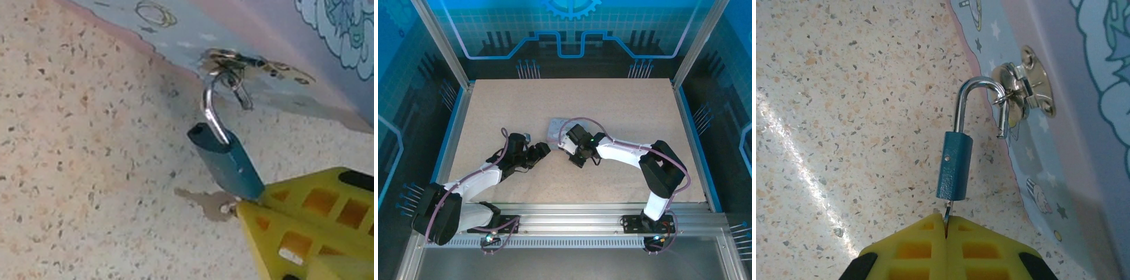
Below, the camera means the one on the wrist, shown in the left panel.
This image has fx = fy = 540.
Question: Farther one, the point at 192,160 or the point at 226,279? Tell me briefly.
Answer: The point at 226,279, it's more distant.

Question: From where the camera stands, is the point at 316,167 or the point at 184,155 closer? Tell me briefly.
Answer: Looks like the point at 184,155.

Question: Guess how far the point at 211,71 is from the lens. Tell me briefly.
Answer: About 0.188 m from the camera.

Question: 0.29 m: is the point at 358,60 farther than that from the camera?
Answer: no

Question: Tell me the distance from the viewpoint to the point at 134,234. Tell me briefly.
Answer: The point at 134,234 sits about 0.229 m away.

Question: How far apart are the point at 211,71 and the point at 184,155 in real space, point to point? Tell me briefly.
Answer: 0.068 m or so.

